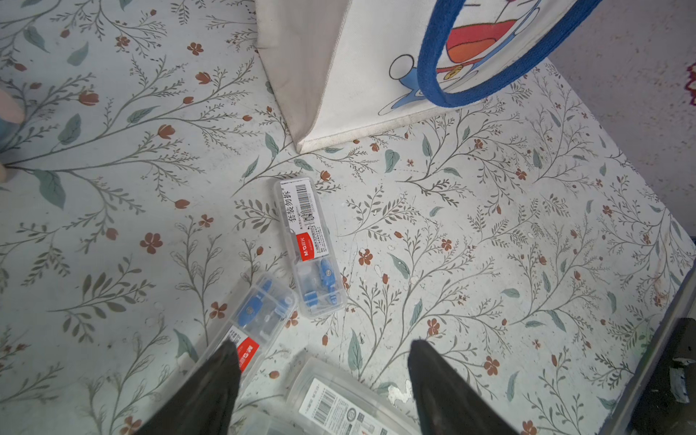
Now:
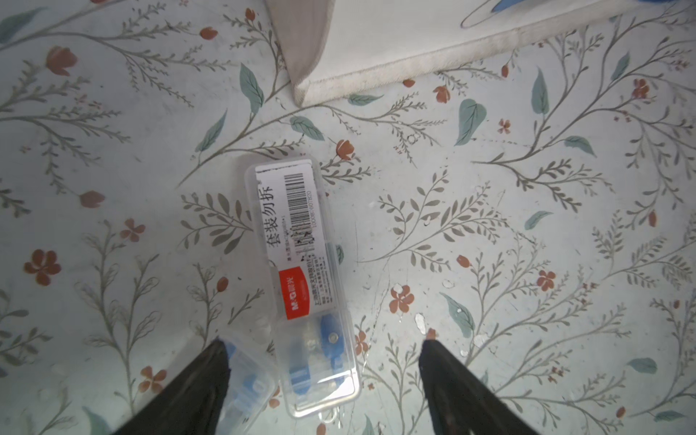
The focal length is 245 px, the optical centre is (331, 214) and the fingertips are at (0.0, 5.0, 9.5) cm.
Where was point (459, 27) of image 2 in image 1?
[377, 115]
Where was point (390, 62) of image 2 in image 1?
[345, 131]
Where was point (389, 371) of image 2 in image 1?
[362, 300]
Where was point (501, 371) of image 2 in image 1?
[429, 298]
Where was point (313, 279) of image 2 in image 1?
[315, 238]
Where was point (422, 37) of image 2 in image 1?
[360, 119]
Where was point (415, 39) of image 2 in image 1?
[357, 120]
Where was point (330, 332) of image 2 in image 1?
[326, 269]
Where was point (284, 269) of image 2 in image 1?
[299, 233]
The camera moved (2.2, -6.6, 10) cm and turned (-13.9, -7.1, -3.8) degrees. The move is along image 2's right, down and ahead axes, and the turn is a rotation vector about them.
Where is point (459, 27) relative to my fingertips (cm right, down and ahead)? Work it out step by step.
Same point in image 1: (377, 115)
Lens distortion: small, but non-square pixels can throw off triangulation
Depth by eye ≈ 13.0 cm
Right of the camera ≈ 6.9 cm
Down from the camera ≈ -9.4 cm
Offset = (right, down, depth) - fingertips = (6.9, -9.4, 13.0) - (0.0, 5.0, 9.5) = (6.9, -14.4, 3.5) cm
If I closed now, would that point be between the fingertips? no
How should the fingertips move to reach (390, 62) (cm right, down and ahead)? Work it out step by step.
Same point in image 1: (345, 131)
Lens distortion: small
Without the rotation = (345, 131) rotated by (13.9, 7.1, 3.8) degrees = (388, 57)
Shift in y = 57 - 62 = -5 px, too small to triangulate
Depth by eye ≈ 14.3 cm
Right of the camera ≈ 3.5 cm
Down from the camera ≈ -8.3 cm
Offset = (right, down, depth) - fingertips = (3.5, -8.3, 14.3) - (0.0, 5.0, 9.5) = (3.5, -13.3, 4.8) cm
If I closed now, would that point be between the fingertips? no
